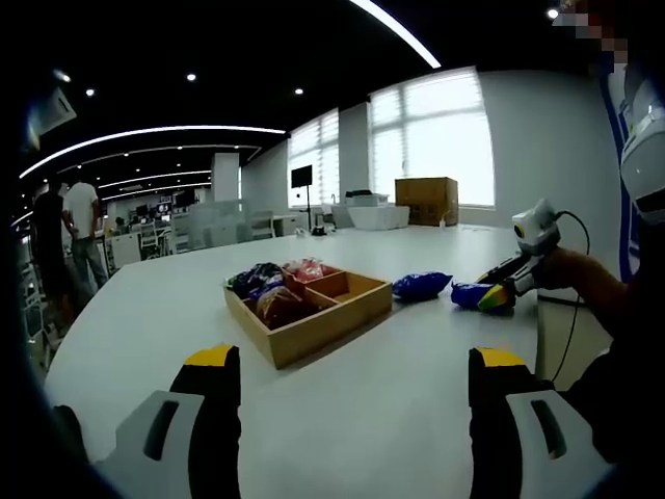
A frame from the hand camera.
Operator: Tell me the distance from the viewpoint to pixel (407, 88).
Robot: 7.8 ft.
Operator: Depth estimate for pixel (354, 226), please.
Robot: 5.2 ft.
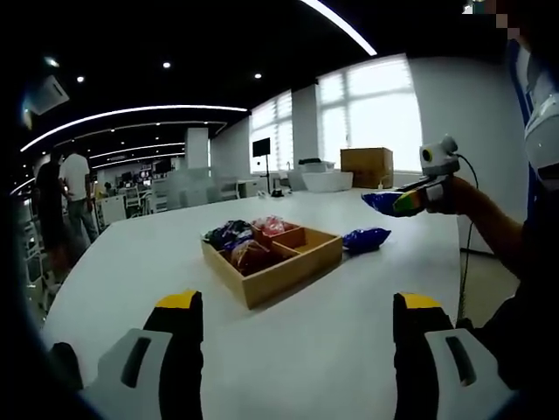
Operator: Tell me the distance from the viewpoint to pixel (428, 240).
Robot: 1.2 ft.
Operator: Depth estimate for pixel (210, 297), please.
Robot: 0.7 ft.
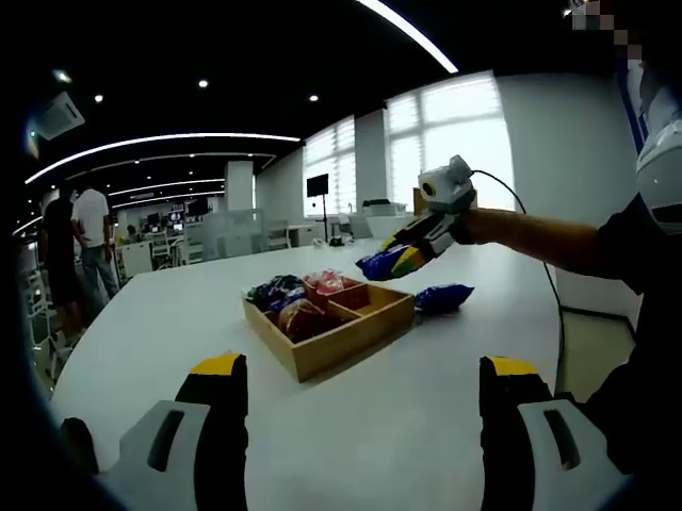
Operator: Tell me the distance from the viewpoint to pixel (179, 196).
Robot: 16.0 ft.
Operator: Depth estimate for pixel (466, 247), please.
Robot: 3.4 ft.
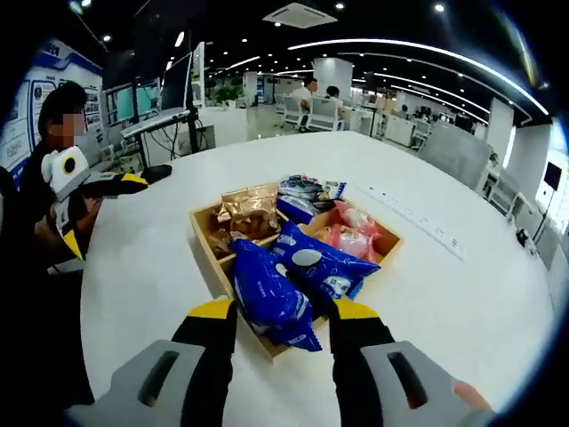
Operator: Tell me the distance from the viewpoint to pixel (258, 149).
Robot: 1.9 ft.
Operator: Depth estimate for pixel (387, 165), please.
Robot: 1.8 ft.
